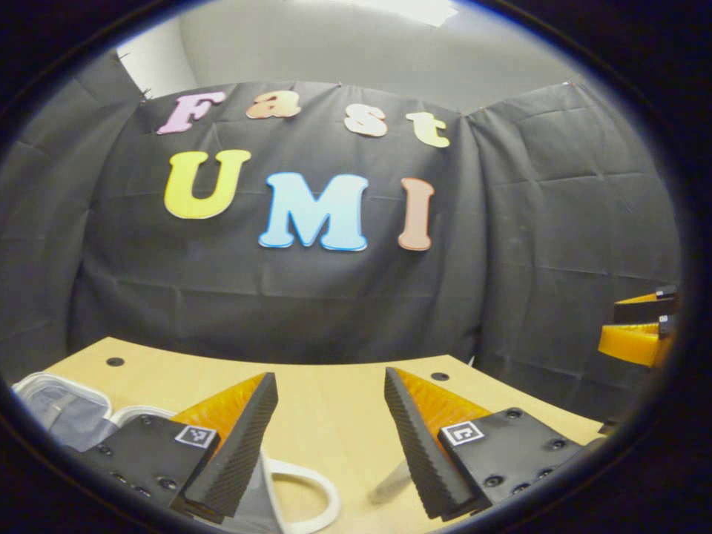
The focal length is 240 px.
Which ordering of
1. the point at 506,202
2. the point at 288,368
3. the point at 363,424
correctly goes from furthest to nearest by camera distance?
the point at 506,202, the point at 288,368, the point at 363,424

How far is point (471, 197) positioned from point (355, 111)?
2.420ft

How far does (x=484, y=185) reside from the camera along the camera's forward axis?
42.25 inches

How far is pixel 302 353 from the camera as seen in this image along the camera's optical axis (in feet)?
2.848

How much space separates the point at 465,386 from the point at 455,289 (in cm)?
54.1

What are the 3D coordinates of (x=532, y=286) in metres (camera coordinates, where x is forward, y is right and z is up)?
(0.807, 0.764, -0.086)

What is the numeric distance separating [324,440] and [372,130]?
1271 millimetres

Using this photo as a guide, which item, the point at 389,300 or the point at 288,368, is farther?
the point at 389,300

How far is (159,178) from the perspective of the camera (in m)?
0.704

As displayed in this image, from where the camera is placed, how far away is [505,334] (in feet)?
2.855

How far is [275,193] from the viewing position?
84.5 cm

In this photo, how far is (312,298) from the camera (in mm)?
885

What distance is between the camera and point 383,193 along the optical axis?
3.107 feet

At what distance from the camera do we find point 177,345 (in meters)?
0.718

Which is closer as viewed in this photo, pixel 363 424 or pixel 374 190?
pixel 363 424

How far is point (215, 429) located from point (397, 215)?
3.250 ft

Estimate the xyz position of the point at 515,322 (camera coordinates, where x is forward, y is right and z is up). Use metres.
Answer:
(0.842, 0.708, -0.262)

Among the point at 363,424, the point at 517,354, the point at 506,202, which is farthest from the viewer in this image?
the point at 506,202

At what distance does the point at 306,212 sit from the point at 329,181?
0.592ft

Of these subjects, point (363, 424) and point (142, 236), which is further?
point (142, 236)

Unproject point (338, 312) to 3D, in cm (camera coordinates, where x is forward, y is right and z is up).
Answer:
(91.2, -6.6, -20.3)

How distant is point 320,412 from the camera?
42.8 centimetres

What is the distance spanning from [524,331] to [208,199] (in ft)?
4.722
